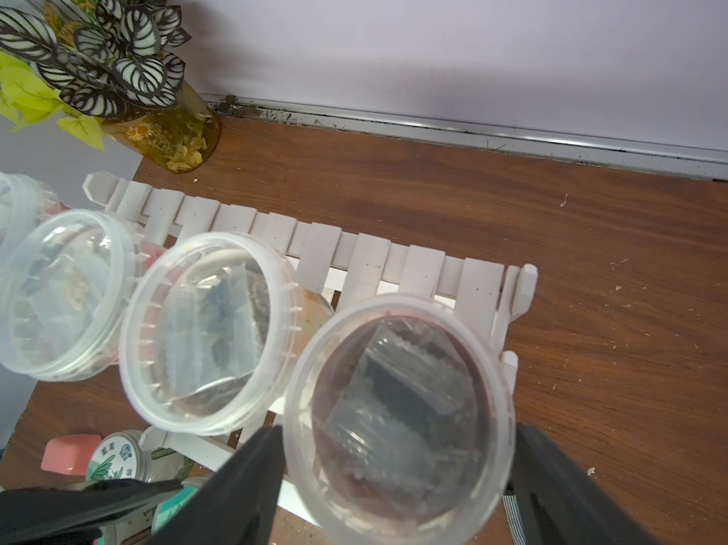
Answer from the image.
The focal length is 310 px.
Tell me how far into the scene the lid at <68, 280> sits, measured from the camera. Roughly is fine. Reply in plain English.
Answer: Maybe 13 centimetres.
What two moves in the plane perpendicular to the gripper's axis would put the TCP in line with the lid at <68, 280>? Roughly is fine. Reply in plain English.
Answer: It's 14 centimetres left and 2 centimetres up.
